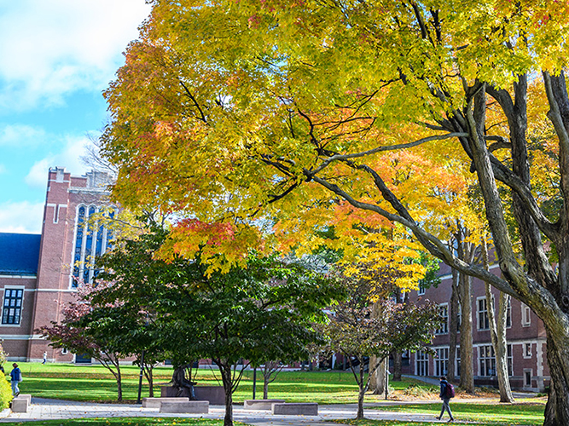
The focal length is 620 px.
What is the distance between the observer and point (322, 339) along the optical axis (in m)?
14.0

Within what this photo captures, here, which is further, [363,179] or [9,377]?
[9,377]

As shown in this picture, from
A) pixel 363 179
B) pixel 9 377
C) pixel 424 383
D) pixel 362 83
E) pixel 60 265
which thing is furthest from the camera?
pixel 60 265

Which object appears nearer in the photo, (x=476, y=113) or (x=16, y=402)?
(x=476, y=113)

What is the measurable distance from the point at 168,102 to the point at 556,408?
8729 mm

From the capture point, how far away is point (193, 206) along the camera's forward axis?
11350 mm

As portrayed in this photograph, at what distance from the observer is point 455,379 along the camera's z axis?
4015 centimetres

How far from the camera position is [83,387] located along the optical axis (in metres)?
30.4

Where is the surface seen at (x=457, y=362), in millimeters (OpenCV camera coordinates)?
(14437, 12485, 51841)

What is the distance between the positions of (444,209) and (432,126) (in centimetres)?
811

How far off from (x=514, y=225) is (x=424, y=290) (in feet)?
101

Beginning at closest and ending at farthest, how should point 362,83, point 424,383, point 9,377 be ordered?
point 362,83
point 9,377
point 424,383

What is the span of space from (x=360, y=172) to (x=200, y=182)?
4093mm

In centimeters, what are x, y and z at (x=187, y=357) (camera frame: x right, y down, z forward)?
(-212, 316, 1351)

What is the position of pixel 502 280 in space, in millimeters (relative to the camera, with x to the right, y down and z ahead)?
(4000, 1247, 11441)

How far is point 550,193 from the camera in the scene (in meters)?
23.3

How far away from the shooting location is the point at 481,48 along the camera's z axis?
9720 mm

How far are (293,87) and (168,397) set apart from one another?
1521cm

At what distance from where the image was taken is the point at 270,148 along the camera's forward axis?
11115 millimetres

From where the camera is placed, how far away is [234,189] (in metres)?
10.8

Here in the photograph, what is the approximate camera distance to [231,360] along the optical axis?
13.2 m

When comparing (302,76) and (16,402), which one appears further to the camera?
(16,402)

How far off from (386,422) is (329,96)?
10213 millimetres
